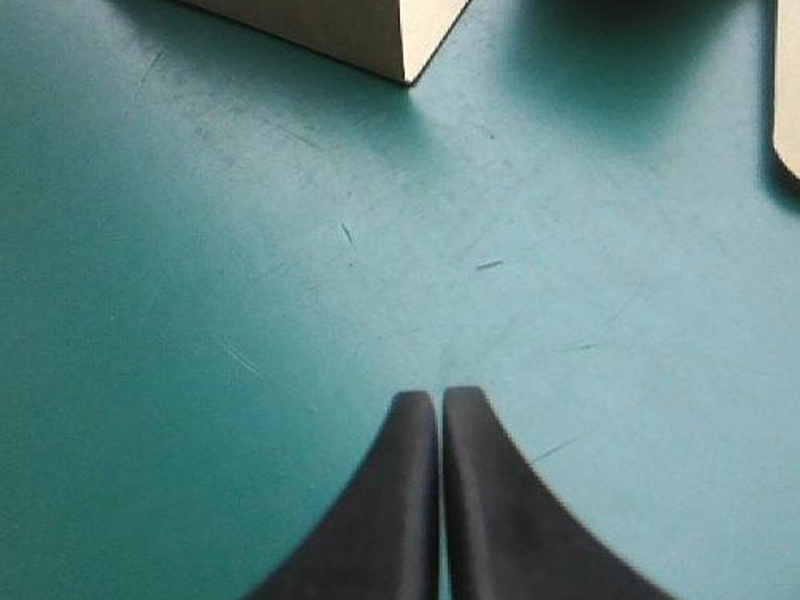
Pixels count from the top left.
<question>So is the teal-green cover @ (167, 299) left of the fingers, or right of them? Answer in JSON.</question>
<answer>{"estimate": "left"}</answer>
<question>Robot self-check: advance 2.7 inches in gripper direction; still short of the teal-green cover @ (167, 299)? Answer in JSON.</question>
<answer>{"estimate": true}</answer>
